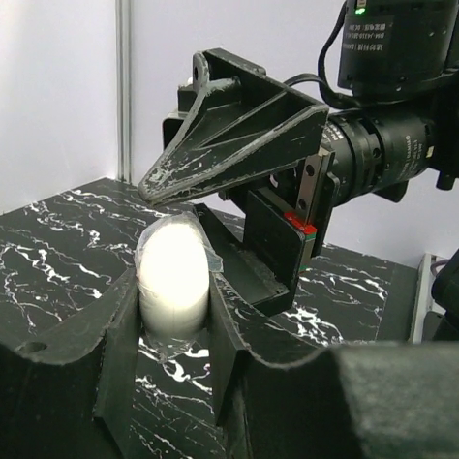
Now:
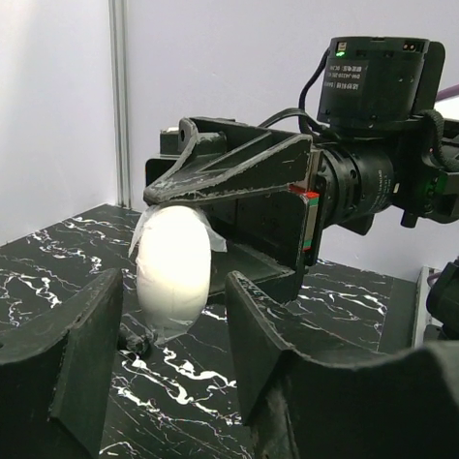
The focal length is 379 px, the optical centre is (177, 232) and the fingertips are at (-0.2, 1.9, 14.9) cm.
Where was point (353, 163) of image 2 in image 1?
[376, 131]
